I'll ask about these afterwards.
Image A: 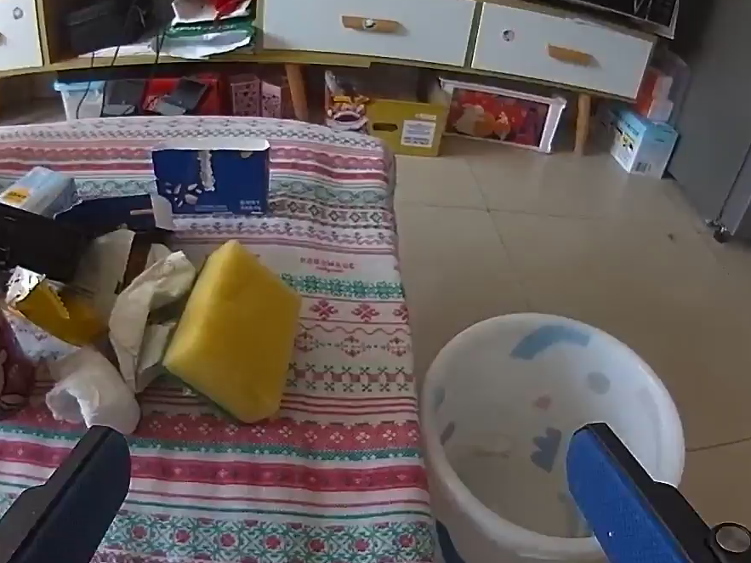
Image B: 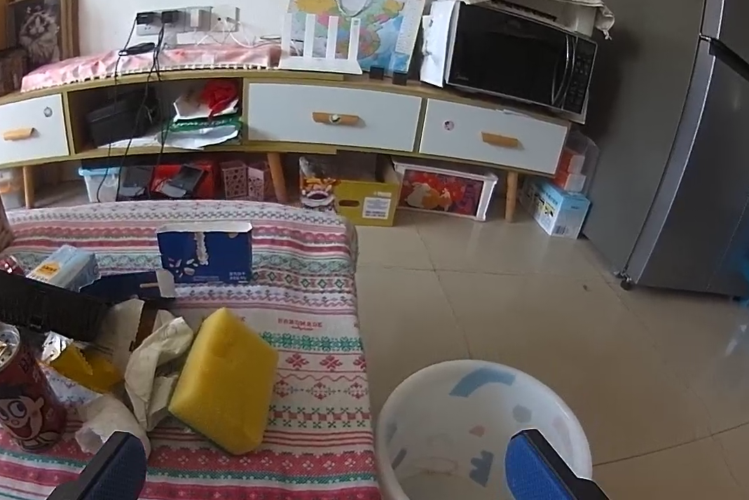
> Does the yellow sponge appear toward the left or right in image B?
Left
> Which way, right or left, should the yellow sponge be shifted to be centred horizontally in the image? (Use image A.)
Right
